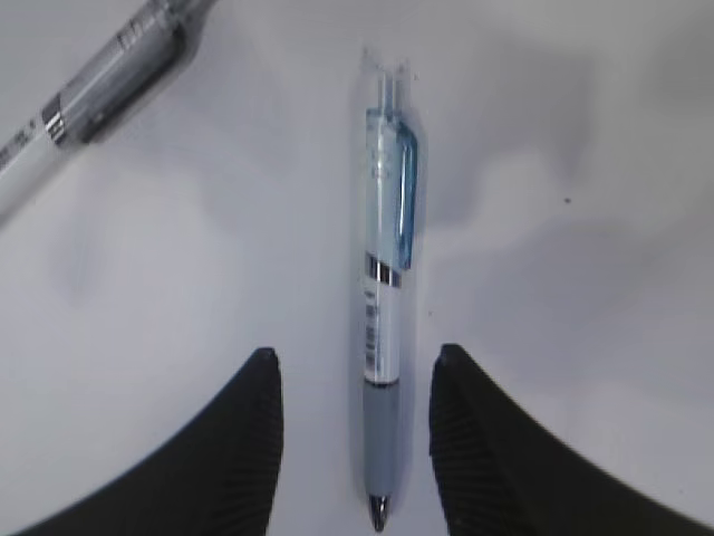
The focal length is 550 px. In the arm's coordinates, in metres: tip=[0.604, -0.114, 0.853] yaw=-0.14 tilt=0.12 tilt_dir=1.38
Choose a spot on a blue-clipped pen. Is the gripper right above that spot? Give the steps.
Blue-clipped pen: pixel (384, 290)
Where the gripper would land: (348, 269)
Error right in the image ~ 0.012 m
Error up in the image ~ -0.005 m
Image right, in the arm's axes = (cos(yaw), sin(yaw)) = (cos(-0.14), sin(-0.14)) = (0.990, -0.140)
Image up, in the arm's axes = (-sin(yaw), cos(yaw)) = (0.140, 0.990)
Move = error right * image right + error up * image up = 0.012 * (0.990, -0.140) + (-0.005) * (0.140, 0.990) = (0.011, -0.007) m
Goal = tip + move = (0.604, -0.114) + (0.011, -0.007) = (0.615, -0.121) m
Distance to move = sqrt(0.011**2 + (-0.007)**2) = 0.013 m
Lined up (within 0.02 m)? 0.013 < 0.02, so yes
